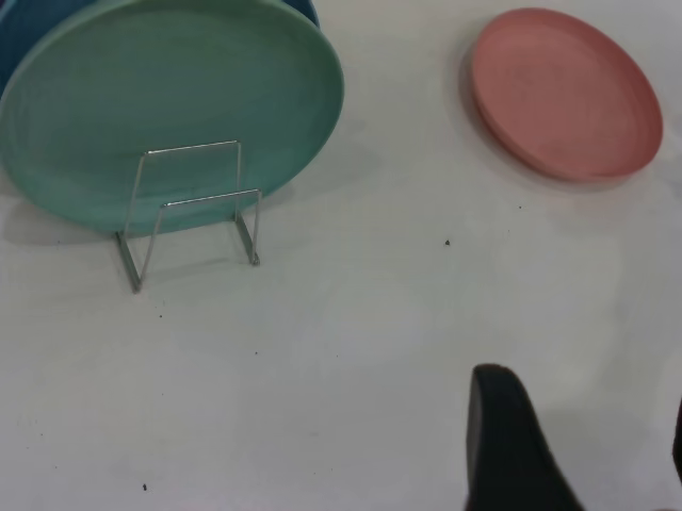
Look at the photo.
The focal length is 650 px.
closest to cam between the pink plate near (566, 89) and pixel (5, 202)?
Closer: pixel (5, 202)
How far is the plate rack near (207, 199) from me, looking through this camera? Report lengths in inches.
Around 17.9 in.
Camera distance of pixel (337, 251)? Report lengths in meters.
It's 0.494 m away.
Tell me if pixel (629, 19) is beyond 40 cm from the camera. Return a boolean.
true
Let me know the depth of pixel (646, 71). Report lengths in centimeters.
I'd say 68.6 cm.
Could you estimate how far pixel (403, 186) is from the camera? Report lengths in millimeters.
537 mm, roughly.
